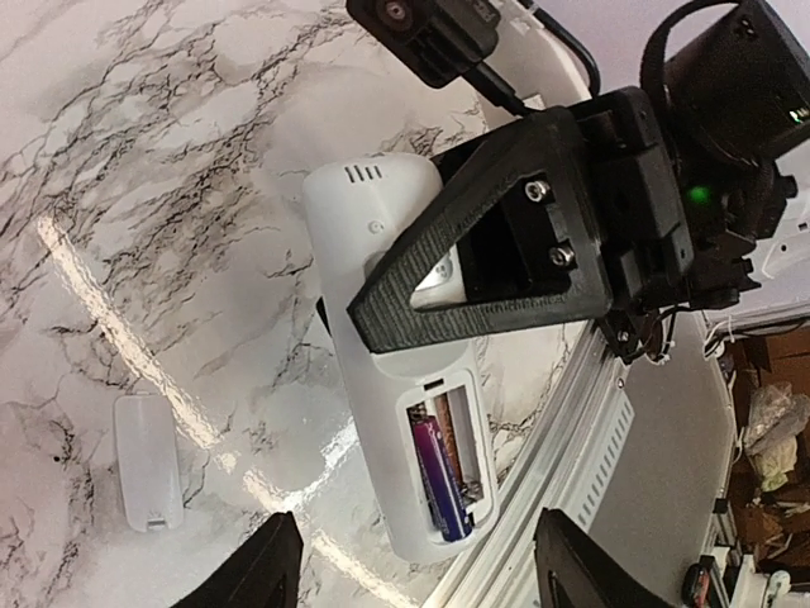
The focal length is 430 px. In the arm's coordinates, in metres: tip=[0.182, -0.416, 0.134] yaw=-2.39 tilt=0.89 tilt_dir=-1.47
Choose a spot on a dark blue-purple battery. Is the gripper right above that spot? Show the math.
Dark blue-purple battery: pixel (448, 512)
Where the gripper would land: (266, 476)
Offset right in the picture ≈ 0.029 m
Offset up in the picture ≈ -0.003 m
Picture right, in the arm's axes = (cos(yaw), sin(yaw)) = (cos(-2.39), sin(-2.39)) = (-0.731, -0.683)
Picture up, in the arm's axes = (-sin(yaw), cos(yaw)) = (0.683, -0.731)
Move = offset right · picture right + offset up · picture up = 0.029 · (-0.731, -0.683) + (-0.003) · (0.683, -0.731) = (-0.023, -0.018) m
Goal = tip + move = (0.182, -0.416) + (-0.023, -0.018) = (0.159, -0.434) m
Length of the move = √((-0.023)² + (-0.018)²) = 0.029 m
Lined up (within 0.02 m)? 0.029 ≥ 0.02, so no
